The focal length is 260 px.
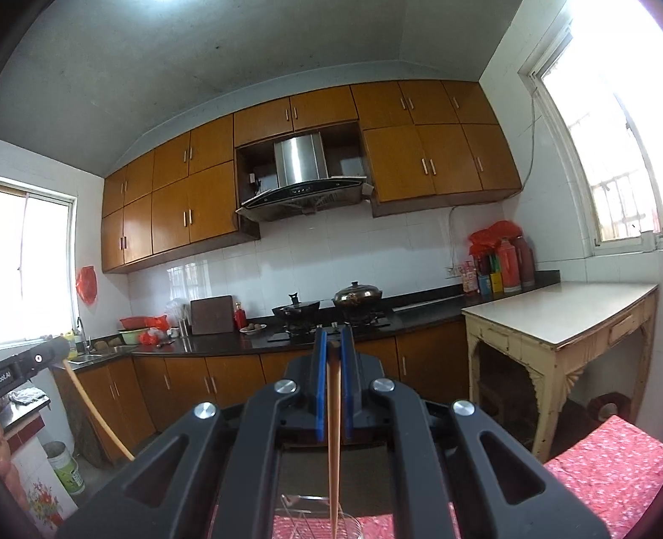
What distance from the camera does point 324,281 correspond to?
6.197 ft

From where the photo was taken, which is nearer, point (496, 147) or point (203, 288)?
point (496, 147)

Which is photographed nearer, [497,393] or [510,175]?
[497,393]

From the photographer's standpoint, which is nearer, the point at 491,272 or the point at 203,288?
the point at 491,272

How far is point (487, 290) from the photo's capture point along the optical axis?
1579 mm

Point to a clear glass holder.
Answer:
(317,527)

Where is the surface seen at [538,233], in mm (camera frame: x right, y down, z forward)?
(1422, -249, 1356)

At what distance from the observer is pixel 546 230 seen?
4.161ft

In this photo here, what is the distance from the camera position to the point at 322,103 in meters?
1.557

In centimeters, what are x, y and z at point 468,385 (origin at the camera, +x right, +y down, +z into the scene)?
(78.5, 66.5, 123.9)

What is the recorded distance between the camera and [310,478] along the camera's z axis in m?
1.061

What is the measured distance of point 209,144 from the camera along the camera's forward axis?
5.348 feet

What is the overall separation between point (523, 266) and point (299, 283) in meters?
1.610

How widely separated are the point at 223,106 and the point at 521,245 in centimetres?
243.4

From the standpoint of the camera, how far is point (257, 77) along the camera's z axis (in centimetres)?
152.6

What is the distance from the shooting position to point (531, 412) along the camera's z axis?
0.916 metres

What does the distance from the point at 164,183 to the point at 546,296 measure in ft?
8.554

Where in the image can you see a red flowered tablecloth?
(605, 470)

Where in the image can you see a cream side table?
(559, 318)

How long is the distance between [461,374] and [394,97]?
72.70 inches
